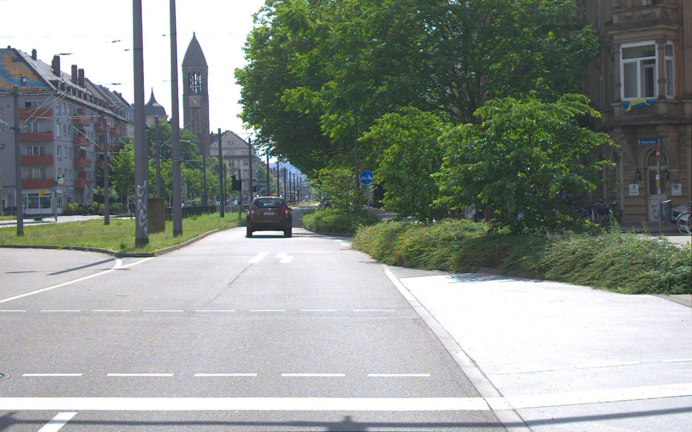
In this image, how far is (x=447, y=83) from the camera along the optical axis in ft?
181

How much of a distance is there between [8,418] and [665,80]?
4619 cm

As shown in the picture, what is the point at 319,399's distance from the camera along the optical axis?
355 inches

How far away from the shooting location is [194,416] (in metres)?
8.34

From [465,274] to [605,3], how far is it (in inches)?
1500

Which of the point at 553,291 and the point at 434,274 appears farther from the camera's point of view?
the point at 434,274

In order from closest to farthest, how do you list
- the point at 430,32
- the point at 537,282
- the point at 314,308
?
1. the point at 314,308
2. the point at 537,282
3. the point at 430,32

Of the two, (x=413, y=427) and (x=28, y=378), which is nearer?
(x=413, y=427)

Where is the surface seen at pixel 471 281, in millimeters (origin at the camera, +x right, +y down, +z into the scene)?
(2155, 1174, 20819)

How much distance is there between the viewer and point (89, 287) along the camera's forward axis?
20.1m

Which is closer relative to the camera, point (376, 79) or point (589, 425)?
point (589, 425)

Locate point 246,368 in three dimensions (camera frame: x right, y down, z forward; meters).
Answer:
(-0.84, 1.34, 10.65)

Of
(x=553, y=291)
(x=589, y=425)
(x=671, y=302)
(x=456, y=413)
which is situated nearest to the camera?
(x=589, y=425)

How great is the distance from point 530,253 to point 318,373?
1148 cm

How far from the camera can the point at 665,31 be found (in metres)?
49.8

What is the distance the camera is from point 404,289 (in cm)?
1987

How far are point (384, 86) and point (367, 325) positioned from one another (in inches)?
1510

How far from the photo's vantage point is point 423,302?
686 inches

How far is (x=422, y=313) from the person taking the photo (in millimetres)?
15783

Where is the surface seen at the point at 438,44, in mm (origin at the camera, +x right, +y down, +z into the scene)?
(4115, -7263, 53876)

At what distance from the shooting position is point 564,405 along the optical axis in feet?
28.2

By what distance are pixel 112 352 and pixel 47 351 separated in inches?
26.7

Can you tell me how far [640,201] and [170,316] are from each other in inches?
1560
